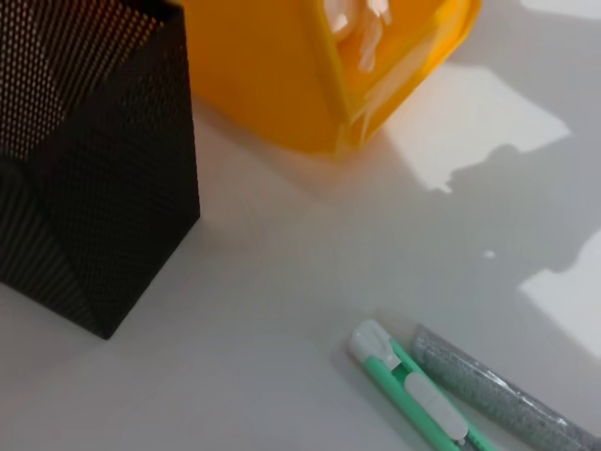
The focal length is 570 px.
How much further away from here is the point at (560,312) than the point at (324,62)? Tell me briefly.
Answer:
Something like 4.3 cm.
How much further away from here is the point at (519,260) than the point at (217,419)? Tell me briefly.
Answer:
Something like 5.7 cm.
How much further away from here is the point at (350,33) than the point at (299,84)? Tell me briefly.
Answer:
Something like 5.9 cm.
Length of the straight line joining the point at (519,260) and the point at (299,84)? Tell me briefly.
Answer:
13.7 cm or so.
Guess how far the point at (544,188) is from the lens. Tell me briefly.
Answer:
30.7 cm, roughly.
Distance from the point at (560,312) to the point at (350,33)? Tell me briefly.
Answer:
Approximately 17.4 cm.
From the point at (544,188), how far is the point at (324,62)? Tell me briefly.
Answer:
It comes to 15.4 cm.
